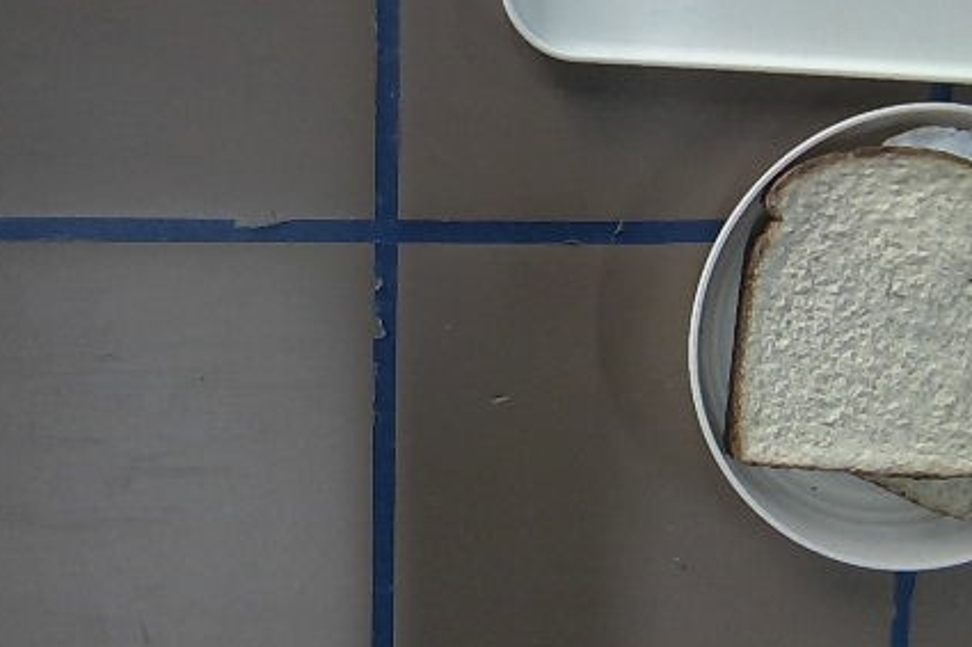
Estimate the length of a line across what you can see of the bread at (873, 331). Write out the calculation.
True size ≈ 14.0 cm
Edge pixels: (860, 471), (890, 150)
Apparent size = √((890 − 860)² + (471 − 150)²) = 322 px
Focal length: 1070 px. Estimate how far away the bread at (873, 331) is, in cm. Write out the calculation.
Distance from the camera = focal length × true size / apparent size = 1070 × 14.0 / 322 = 46.5 cm
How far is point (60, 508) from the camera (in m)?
0.486
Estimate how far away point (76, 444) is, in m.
0.480
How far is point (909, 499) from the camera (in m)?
0.487
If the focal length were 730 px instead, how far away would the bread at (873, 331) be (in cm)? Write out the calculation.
Distance from the camera = focal length × true size / apparent size = 730 × 14.0 / 322 = 31.7 cm
